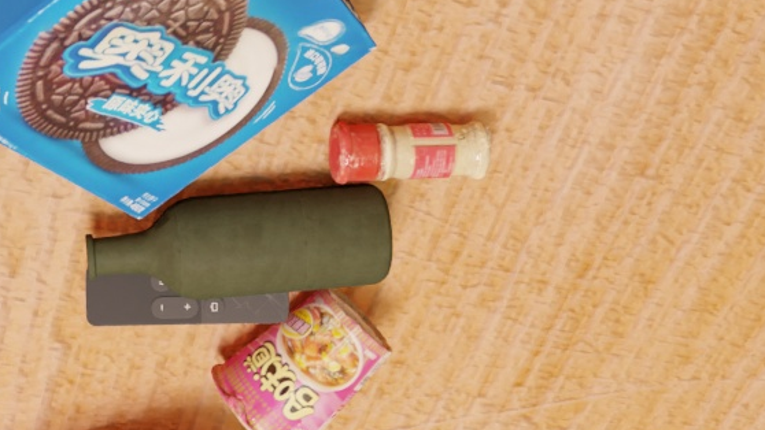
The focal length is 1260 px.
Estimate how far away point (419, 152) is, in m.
0.842
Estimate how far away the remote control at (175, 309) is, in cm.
90.5
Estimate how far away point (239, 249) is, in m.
0.833
